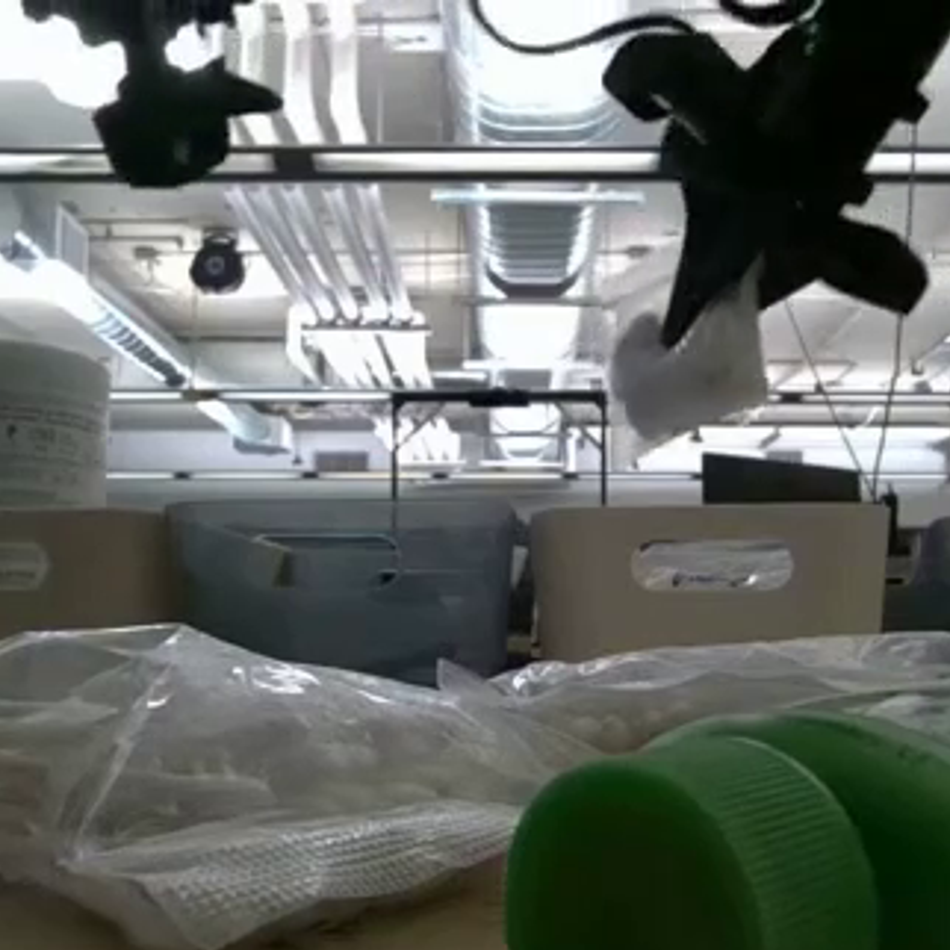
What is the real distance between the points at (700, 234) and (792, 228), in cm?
4.3
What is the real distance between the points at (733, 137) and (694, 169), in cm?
2.0
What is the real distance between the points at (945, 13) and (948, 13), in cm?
0.2
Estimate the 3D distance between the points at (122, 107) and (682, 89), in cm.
29.2
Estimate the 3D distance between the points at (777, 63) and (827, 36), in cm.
3.3
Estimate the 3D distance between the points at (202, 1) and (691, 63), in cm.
29.0
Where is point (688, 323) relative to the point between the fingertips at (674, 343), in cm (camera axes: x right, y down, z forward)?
0.5, -0.7, -1.3
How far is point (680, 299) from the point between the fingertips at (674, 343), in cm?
2.1
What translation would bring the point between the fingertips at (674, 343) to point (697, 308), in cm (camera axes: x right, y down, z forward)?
0.8, -1.3, -1.7
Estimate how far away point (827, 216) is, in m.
0.44
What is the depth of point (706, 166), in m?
0.41
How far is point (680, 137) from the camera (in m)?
0.48
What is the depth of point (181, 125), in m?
0.49
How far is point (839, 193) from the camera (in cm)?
43.2
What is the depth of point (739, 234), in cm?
41.1
